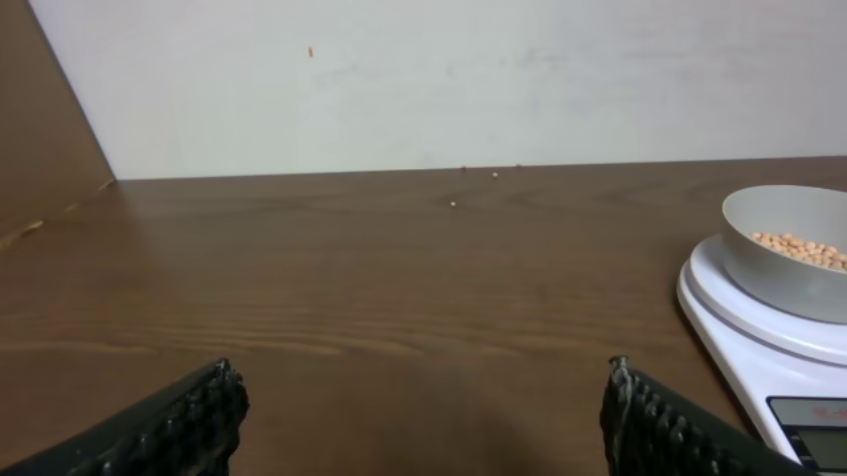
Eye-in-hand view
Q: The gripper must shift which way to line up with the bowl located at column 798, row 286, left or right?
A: Confirmed: right.
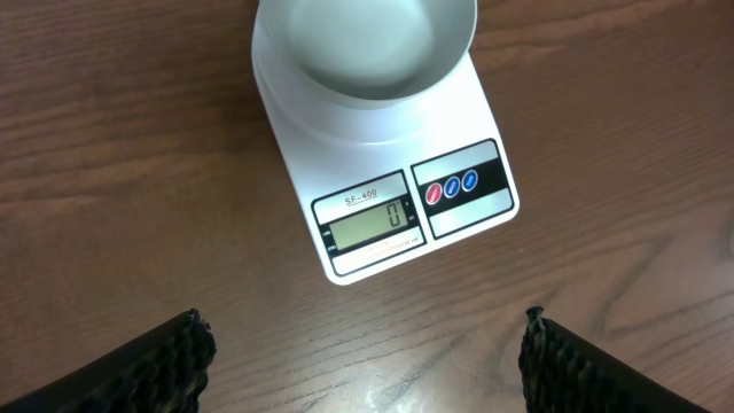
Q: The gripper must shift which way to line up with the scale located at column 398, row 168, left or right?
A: Confirmed: right.
